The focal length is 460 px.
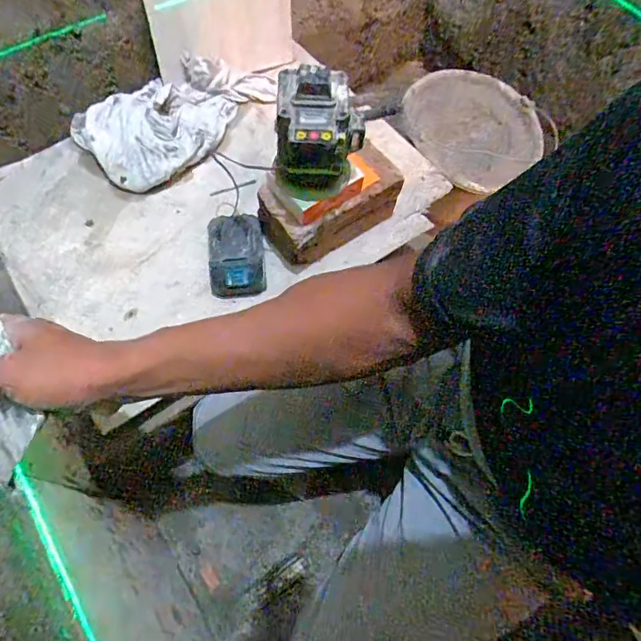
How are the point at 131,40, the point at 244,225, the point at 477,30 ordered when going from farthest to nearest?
the point at 477,30 > the point at 131,40 > the point at 244,225

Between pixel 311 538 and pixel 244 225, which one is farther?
pixel 311 538

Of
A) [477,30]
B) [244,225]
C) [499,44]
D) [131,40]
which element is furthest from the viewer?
[477,30]

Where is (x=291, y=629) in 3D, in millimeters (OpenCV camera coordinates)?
(-43, 461, 694)

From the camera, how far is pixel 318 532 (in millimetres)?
795

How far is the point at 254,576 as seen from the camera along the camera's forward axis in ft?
2.424

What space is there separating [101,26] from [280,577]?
0.879 m

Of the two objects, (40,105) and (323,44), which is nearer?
(40,105)

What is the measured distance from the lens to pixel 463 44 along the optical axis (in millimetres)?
1146

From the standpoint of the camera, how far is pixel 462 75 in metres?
0.919

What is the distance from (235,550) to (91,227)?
21.96 inches

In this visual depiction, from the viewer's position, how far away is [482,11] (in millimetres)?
1048

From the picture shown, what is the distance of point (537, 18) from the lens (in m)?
0.920

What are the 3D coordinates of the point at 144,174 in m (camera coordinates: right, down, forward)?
(-0.267, -0.222, 0.704)

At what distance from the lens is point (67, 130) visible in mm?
747

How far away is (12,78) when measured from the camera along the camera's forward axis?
66.2 centimetres

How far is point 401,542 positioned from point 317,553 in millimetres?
249

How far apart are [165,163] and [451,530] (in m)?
0.643

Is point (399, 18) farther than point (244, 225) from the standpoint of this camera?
Yes

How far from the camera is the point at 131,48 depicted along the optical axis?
2.367 feet

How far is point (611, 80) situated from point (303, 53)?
55.9 cm

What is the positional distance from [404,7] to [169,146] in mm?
705

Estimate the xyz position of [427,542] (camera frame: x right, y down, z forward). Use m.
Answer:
(0.127, 0.263, 0.552)
